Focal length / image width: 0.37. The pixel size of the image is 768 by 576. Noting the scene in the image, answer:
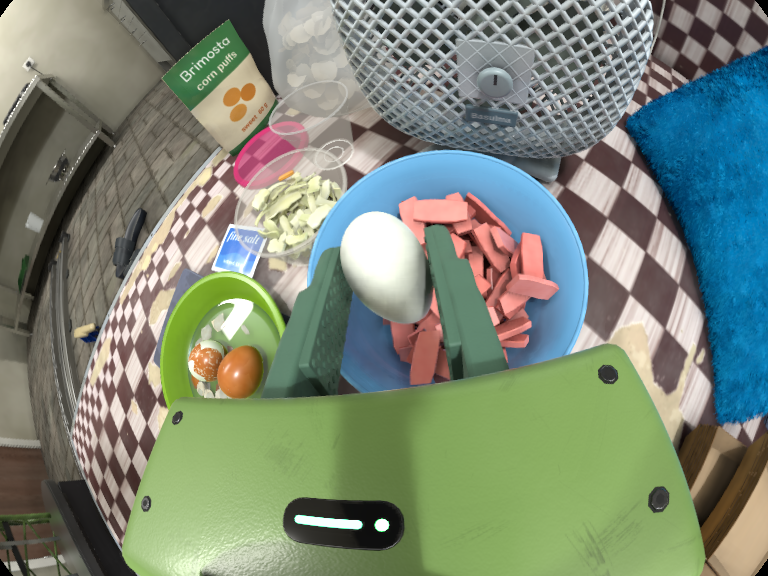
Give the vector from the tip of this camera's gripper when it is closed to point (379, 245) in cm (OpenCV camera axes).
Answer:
(-0.3, 0.7, -3.9)

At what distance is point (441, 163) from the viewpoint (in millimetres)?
204

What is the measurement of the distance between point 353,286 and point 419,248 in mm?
31

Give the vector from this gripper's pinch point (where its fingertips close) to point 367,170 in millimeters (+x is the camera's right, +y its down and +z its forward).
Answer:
(-21, -116, 169)

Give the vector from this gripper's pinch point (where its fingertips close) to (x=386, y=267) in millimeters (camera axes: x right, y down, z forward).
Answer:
(-1, 15, -39)

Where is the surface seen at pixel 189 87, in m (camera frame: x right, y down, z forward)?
(-0.262, -0.270, 0.249)

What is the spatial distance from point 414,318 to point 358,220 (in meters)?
0.047

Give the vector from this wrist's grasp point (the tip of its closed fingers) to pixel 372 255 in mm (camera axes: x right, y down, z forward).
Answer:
(-6, 10, -39)

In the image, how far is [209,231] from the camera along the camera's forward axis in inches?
13.73

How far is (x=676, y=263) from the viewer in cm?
20.1

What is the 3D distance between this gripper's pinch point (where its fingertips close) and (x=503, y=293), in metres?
0.098

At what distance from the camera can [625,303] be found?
210 mm

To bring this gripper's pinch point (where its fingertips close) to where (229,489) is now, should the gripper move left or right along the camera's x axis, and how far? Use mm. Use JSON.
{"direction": "left", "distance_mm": 30}

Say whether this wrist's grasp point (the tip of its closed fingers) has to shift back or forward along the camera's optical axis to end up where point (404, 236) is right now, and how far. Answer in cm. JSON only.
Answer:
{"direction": "back", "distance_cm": 3.4}

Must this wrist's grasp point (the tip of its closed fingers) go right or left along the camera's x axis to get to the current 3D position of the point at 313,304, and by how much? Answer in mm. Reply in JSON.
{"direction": "left", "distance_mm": 27}

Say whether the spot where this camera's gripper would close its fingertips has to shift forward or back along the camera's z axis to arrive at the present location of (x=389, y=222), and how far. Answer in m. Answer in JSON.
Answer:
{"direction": "back", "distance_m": 0.033}

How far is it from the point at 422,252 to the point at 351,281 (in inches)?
1.25

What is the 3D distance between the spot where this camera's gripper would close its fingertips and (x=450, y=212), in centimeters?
8.2

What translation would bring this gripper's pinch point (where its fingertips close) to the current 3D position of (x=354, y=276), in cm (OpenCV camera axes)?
(-1.3, 1.8, -3.4)

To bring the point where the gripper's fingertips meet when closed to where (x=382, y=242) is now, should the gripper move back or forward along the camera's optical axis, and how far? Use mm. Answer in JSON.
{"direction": "back", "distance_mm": 39}
